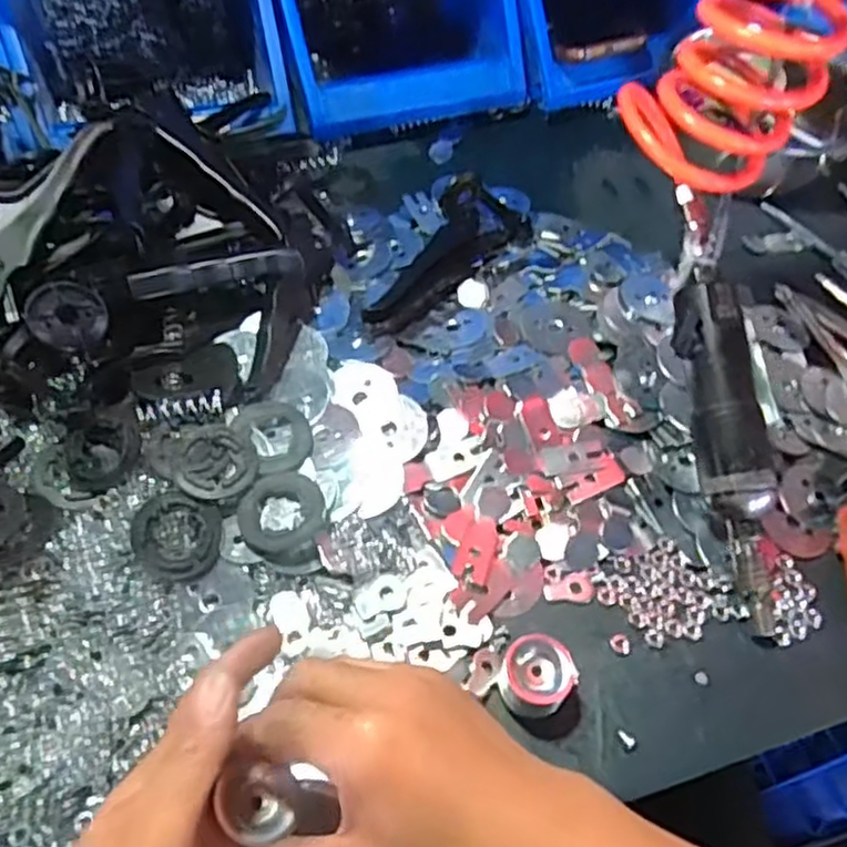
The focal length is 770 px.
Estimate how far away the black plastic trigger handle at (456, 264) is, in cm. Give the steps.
Opposite edges: (362, 320), (512, 208)
Physical size ≈ 13.7 cm
Size in pixels = √((512 - 362)² + (320 - 208)²) = 187 px
Depth = focal length · physical size / size in pixels = 770 · 13.7 / 187 = 56.4 cm
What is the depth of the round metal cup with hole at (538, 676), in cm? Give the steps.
Opposite edges: (538, 633), (538, 719)
Physical size ≈ 4.4 cm
Size in pixels = 719 - 633 = 86 px
Depth = focal length · physical size / size in pixels = 770 · 4.4 / 86 = 39.4 cm
